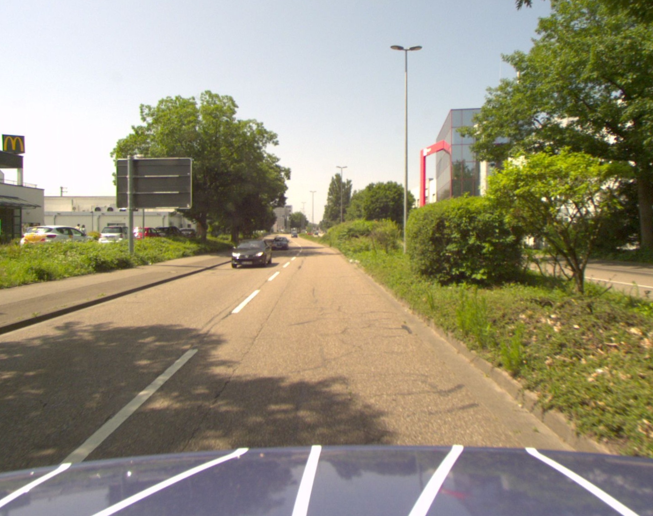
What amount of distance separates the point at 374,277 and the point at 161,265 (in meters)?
12.1

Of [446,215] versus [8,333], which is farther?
[446,215]

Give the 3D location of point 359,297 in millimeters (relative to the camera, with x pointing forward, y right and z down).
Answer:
(10746, 820, 998)

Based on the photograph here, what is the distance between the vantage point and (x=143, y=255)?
1945cm

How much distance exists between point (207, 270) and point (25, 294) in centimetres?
885

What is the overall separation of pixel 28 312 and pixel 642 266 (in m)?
25.0

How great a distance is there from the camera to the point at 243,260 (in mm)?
19654

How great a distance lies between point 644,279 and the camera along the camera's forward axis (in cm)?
1646

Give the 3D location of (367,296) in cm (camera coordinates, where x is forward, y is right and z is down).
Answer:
(1095, 103, 99)

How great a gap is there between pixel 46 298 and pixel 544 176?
11272mm

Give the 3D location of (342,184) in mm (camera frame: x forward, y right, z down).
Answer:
(54236, 1922, -9646)

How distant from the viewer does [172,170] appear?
1893cm

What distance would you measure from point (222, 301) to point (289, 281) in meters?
4.26

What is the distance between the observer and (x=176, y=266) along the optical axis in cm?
2040

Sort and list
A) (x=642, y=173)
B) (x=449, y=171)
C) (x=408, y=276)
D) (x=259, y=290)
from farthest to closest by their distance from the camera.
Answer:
(x=449, y=171) → (x=642, y=173) → (x=259, y=290) → (x=408, y=276)

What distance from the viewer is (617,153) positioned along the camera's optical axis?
19302 mm

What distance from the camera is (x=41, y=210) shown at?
126 ft

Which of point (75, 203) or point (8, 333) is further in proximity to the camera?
point (75, 203)

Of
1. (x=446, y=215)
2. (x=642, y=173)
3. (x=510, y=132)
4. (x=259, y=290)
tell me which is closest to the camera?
(x=446, y=215)

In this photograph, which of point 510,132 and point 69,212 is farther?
point 69,212

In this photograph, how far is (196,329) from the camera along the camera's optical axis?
25.3 feet

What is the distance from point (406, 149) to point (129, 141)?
21609 millimetres

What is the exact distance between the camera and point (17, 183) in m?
35.6
